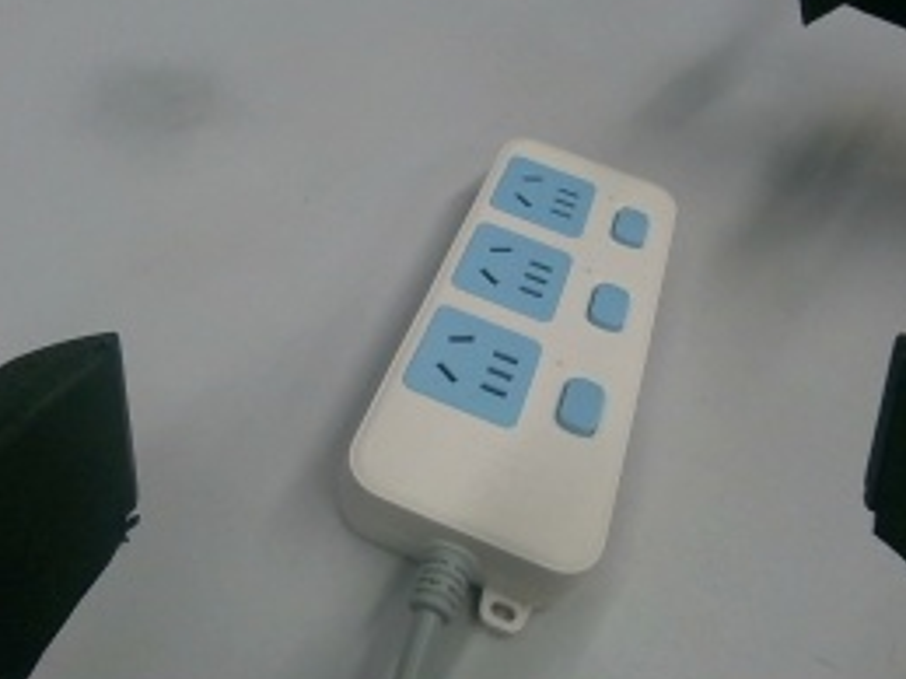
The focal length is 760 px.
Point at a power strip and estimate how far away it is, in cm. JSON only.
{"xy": [501, 362], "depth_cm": 22.5}
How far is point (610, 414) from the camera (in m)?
0.221
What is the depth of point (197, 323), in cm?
25.4
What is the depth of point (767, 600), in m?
0.223
